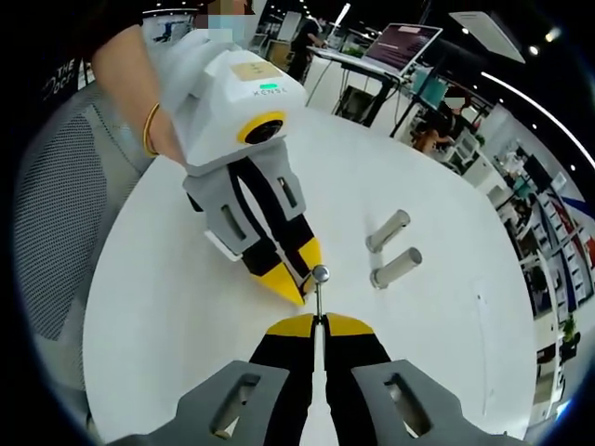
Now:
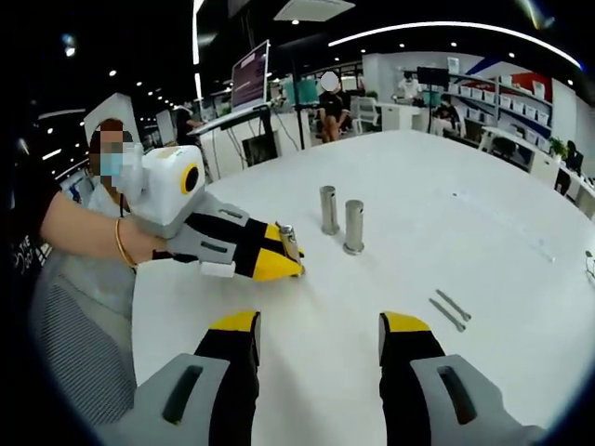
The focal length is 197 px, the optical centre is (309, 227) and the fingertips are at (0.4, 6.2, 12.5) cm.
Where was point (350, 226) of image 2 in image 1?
[394, 265]
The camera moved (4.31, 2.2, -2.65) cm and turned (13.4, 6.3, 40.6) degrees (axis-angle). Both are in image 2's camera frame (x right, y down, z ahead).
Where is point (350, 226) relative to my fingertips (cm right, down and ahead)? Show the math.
In image 1: (394, 265)
Lens distortion: too large to triangulate
Estimated depth ~ 21.3 cm
Right of the camera = (x - centre x) * depth / focal length = (350 - 309) * 21.3 / 197 = 4.4 cm
Down from the camera = (y - centre y) * depth / focal length = (226 - 227) * 21.3 / 197 = -0.1 cm
Offset = (right, down, depth) - fingertips = (4.4, -0.1, 21.3) - (0.4, 6.2, 12.5) = (4.0, -6.3, 8.8) cm
Between the fingers? no
